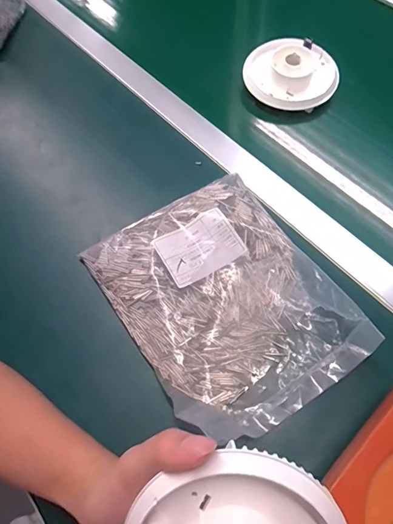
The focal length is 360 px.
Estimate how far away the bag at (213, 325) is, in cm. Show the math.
Edges: (170, 203), (298, 410)
Physical size ≈ 23.7 cm
Size in the image = √((298 - 170)² + (410 - 203)²) = 243 px
Distance = focal length · physical size / size in the image = 360 · 23.7 / 243 = 35.1 cm
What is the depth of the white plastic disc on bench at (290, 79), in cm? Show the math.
Edges: (241, 74), (339, 74)
Physical size ≈ 13.3 cm
Size in the image = 339 - 241 = 98 px
Distance = focal length · physical size / size in the image = 360 · 13.3 / 98 = 48.9 cm
